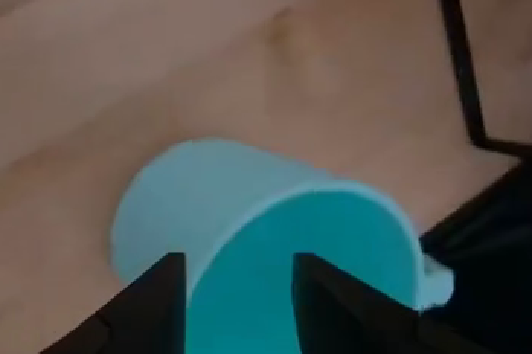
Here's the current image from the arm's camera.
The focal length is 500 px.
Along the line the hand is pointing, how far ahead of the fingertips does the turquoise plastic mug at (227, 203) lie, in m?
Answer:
0.032 meters
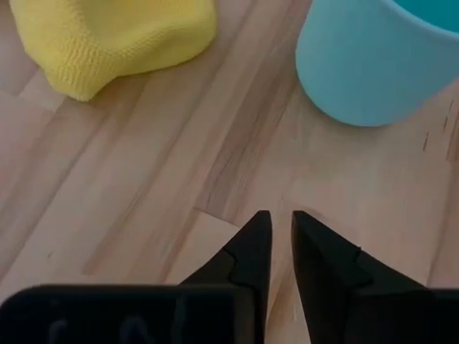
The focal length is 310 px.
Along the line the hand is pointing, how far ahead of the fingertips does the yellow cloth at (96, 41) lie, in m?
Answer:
0.054 meters
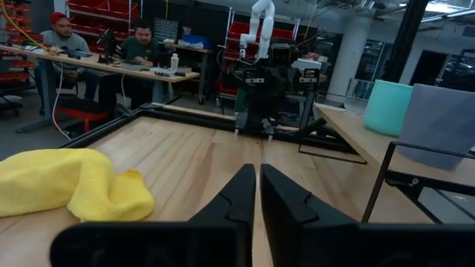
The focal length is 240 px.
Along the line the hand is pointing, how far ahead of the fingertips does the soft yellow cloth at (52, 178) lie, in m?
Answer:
0.186 meters
